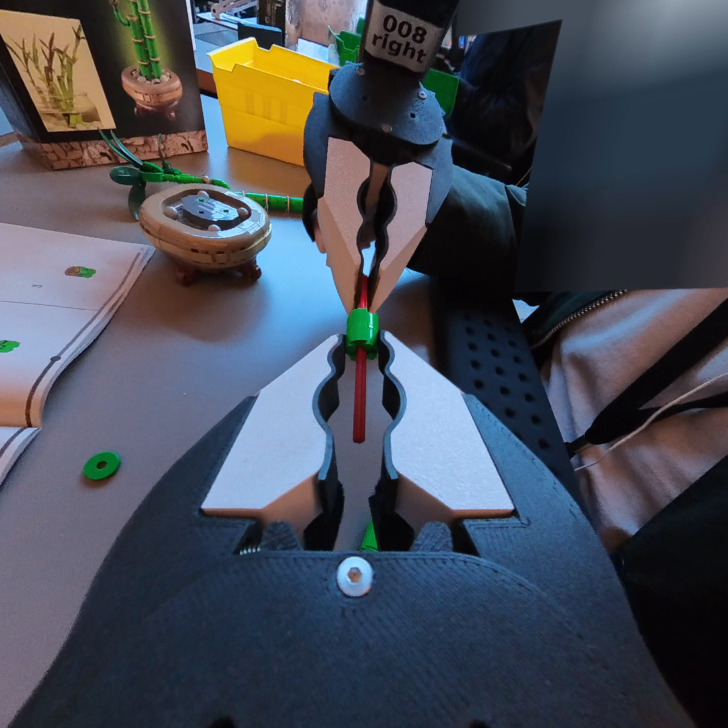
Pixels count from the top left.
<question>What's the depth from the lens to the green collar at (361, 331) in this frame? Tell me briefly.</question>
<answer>Close to 140 millimeters.</answer>
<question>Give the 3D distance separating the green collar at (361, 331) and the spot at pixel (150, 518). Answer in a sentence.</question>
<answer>The distance is about 99 millimeters.</answer>
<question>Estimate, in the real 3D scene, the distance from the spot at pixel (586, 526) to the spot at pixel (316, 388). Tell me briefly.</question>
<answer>Straight line: 74 millimeters.</answer>
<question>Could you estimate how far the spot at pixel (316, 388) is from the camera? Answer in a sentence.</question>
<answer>The spot at pixel (316, 388) sits about 98 millimeters away.</answer>
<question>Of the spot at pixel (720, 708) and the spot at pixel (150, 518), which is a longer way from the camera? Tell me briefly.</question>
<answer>The spot at pixel (720, 708), I'd say.</answer>
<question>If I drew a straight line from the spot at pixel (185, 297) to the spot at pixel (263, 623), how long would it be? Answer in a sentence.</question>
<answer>They're about 280 millimeters apart.</answer>
